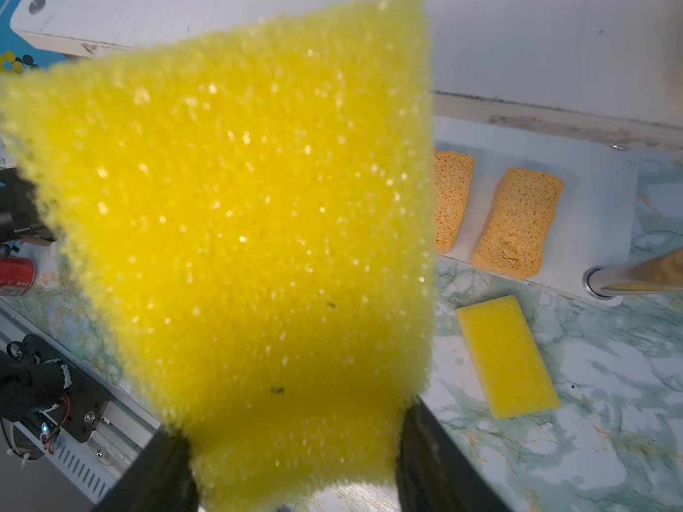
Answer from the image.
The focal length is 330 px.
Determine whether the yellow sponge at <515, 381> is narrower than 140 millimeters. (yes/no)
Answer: yes
